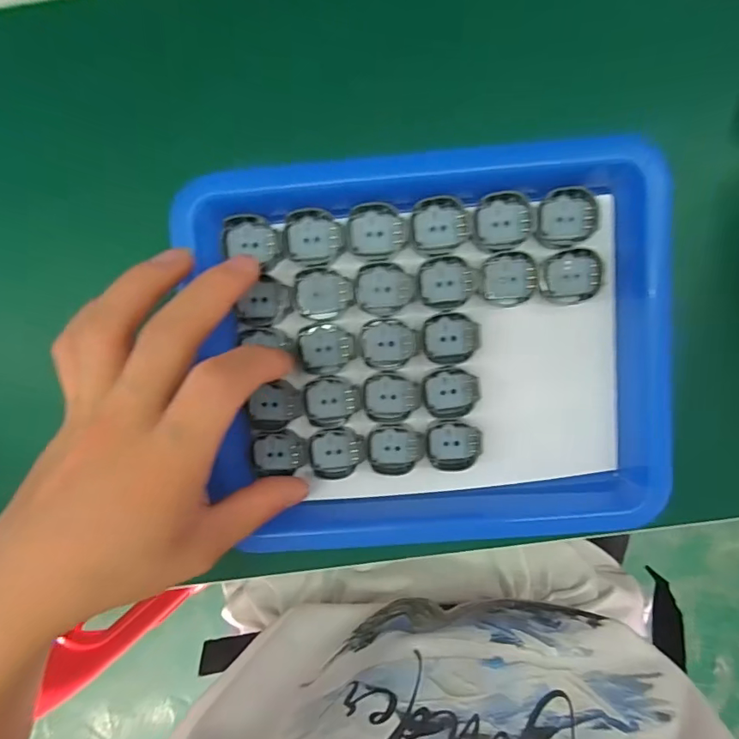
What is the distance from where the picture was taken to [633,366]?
0.746ft

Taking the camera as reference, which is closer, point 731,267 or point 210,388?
point 210,388

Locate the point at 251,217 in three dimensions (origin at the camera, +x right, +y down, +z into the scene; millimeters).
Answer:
(-55, -71, 237)

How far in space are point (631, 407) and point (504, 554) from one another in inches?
6.05

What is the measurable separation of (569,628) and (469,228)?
0.715ft

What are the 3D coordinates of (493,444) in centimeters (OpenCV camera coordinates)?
(6.5, 3.9, 24.9)

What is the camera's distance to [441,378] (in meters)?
0.236

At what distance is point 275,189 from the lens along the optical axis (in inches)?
9.05

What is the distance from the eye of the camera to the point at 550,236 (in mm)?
225

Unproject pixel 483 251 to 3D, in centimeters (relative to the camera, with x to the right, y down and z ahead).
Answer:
(5.4, -5.6, 22.9)

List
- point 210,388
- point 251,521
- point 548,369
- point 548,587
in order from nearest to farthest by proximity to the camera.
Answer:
point 210,388
point 251,521
point 548,369
point 548,587

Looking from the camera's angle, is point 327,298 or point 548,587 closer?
point 327,298

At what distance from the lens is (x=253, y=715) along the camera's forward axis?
0.784ft

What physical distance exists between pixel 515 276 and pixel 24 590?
0.235 m

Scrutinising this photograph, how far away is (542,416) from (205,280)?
172mm

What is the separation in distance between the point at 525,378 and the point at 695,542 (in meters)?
1.011

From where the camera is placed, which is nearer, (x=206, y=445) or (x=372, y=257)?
(x=206, y=445)

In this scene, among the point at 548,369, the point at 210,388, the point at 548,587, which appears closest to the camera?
the point at 210,388

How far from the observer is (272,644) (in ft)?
0.908

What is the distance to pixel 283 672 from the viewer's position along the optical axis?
261 mm

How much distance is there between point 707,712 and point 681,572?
93.7cm

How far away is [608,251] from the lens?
0.747ft

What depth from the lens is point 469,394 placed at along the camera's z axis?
236mm
